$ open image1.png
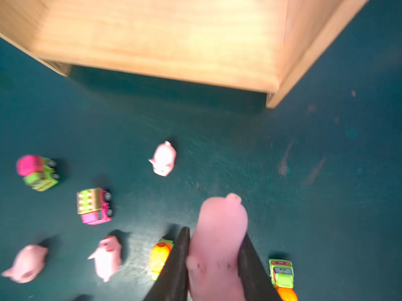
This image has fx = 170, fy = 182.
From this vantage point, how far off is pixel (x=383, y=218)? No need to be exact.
24 cm
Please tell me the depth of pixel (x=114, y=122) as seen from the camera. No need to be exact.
30 cm
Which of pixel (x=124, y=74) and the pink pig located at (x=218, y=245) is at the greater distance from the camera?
pixel (x=124, y=74)
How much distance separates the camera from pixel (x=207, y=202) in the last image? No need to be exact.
9 cm
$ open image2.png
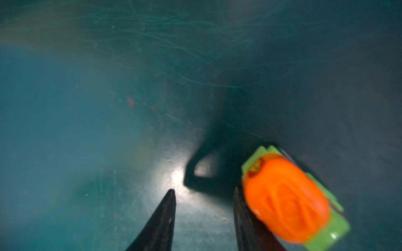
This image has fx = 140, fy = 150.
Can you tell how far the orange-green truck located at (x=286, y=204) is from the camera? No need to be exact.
5 cm
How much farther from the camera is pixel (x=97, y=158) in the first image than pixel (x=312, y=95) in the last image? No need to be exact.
22 cm
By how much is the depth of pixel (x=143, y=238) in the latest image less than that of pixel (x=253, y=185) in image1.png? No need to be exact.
20 cm
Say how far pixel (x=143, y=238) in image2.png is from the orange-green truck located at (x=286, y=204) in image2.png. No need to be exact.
6 cm
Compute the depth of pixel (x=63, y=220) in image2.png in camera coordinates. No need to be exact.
15 cm
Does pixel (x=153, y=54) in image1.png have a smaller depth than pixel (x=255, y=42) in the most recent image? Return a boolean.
false
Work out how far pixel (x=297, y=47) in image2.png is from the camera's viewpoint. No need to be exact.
8 cm
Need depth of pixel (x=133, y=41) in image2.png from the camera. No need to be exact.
10 cm
